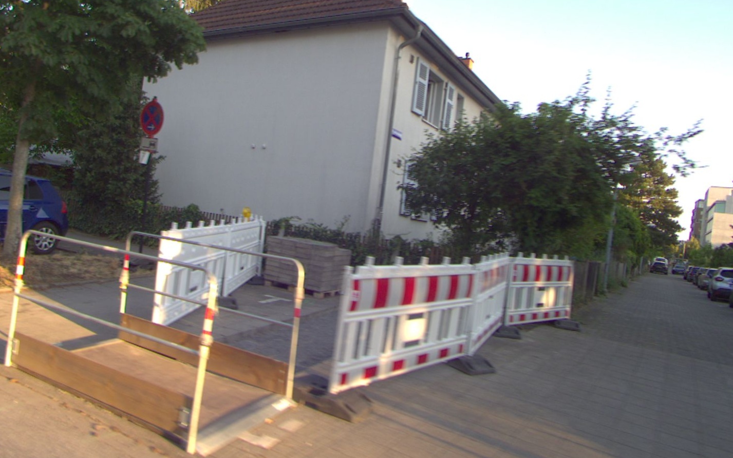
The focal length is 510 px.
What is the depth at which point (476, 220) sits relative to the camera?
9.41 m

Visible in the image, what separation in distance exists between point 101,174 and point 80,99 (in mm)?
5142

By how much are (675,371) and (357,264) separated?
5.39 m

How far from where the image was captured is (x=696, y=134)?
8.60 metres

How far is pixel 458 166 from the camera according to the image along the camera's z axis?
8854 millimetres

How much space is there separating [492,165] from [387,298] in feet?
16.2

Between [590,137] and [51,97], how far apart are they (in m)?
9.14

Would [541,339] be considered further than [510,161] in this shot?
No

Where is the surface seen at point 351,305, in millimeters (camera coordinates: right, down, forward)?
(-258, 1234, 8553)

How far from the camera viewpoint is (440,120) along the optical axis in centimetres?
1482

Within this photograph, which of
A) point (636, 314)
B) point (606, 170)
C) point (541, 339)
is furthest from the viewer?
point (636, 314)

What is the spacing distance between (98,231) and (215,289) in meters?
8.39

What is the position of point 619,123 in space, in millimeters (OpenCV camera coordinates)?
(4129, -1665, 8533)

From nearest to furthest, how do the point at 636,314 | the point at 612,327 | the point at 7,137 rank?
the point at 612,327
the point at 636,314
the point at 7,137

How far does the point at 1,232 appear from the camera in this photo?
8528mm

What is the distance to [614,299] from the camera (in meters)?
17.3

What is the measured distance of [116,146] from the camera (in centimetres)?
1340

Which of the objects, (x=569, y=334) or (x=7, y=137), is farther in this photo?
(x=7, y=137)

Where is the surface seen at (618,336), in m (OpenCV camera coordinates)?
(4.23, 1.74, 8.87)

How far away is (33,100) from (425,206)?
6.66 metres

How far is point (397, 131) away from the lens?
41.1 feet

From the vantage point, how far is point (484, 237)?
30.3 ft
